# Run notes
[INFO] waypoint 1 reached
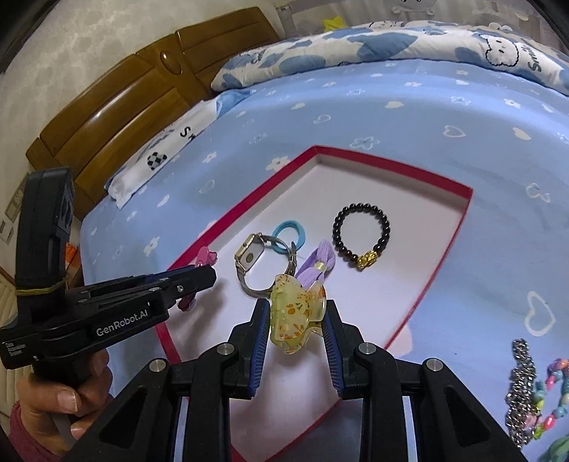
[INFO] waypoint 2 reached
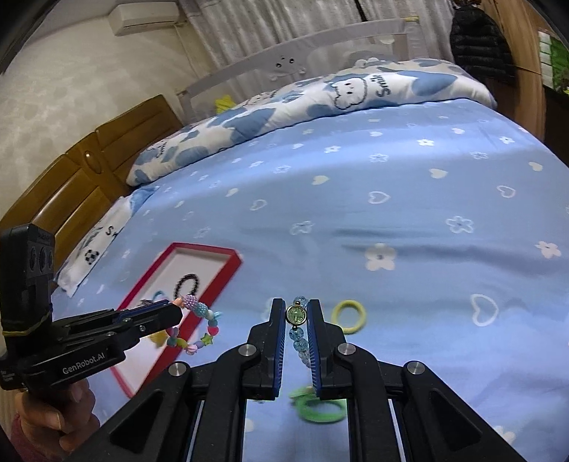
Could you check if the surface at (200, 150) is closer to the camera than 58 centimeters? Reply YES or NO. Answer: NO
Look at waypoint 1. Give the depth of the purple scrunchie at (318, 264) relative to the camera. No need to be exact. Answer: That's 18 centimeters.
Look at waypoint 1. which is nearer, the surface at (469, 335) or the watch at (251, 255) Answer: The surface at (469, 335), it seems.
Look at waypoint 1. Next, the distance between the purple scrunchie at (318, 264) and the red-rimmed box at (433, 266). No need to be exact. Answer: About 10 centimeters.
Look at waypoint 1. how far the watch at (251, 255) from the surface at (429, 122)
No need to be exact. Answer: 33 centimeters or so.
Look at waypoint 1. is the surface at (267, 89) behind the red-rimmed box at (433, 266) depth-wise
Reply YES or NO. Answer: YES
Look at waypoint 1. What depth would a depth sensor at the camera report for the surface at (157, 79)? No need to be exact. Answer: About 88 centimeters.
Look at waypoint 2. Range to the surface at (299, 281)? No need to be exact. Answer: It's about 29 centimeters away.
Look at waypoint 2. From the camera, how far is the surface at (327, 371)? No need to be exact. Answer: 6 centimeters, roughly.
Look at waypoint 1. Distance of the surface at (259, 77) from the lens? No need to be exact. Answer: 93 centimeters or so.
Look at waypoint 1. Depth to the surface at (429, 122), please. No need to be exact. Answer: 28 centimeters from the camera.
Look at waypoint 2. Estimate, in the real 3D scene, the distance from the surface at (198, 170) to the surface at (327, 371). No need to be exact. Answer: approx 101 centimeters
